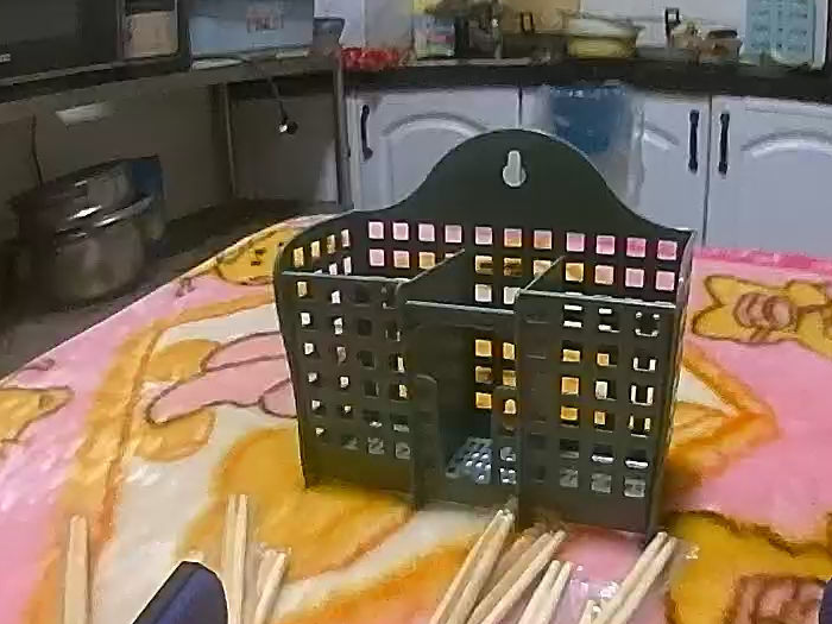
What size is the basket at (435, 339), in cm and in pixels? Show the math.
Real span ≈ 17.6 cm
Edge pixels: (454, 502), (500, 131)
Span in pixels = √((500 − 454)² + (502 − 131)²) = 374 px
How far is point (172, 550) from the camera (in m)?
0.299
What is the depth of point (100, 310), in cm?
102.3
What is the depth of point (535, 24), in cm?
190.3
